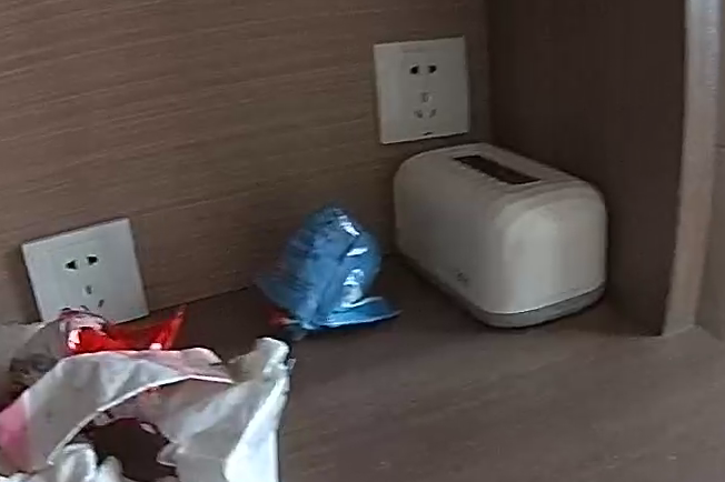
Suppose a sheet of paper hides the photo's right half. Would most of the toaster at (495,247) be hidden?
yes
If this photo were rotated a quarter turn clockwise, would the toaster at (495,247) end up below or above the wall socket at (86,268)?
below
